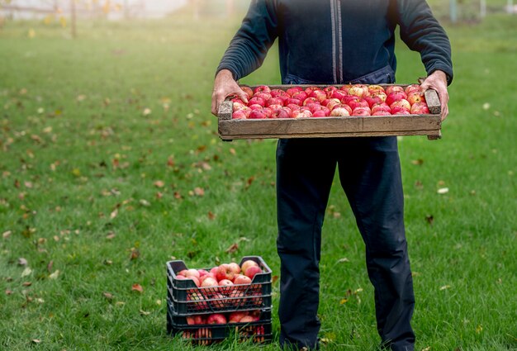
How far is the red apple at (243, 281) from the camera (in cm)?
404.3
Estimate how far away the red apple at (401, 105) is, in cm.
321.3
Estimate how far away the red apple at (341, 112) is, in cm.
321.3
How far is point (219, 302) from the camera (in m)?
3.97
